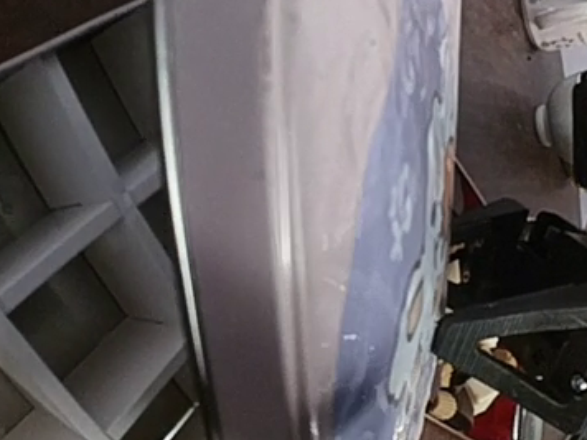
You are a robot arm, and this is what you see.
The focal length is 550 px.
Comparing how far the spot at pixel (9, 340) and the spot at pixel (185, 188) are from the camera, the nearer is the spot at pixel (185, 188).
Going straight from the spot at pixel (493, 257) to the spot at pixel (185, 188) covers 232 millimeters.
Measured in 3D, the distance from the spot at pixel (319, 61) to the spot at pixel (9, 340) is 97 millimeters.
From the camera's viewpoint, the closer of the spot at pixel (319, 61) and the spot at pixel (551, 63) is the spot at pixel (319, 61).
